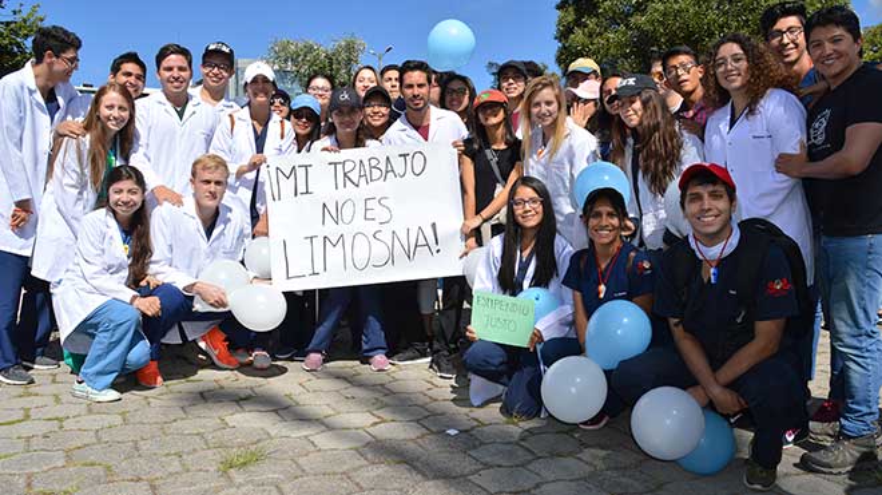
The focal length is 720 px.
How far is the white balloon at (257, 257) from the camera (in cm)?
562.5
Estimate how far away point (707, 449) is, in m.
3.658
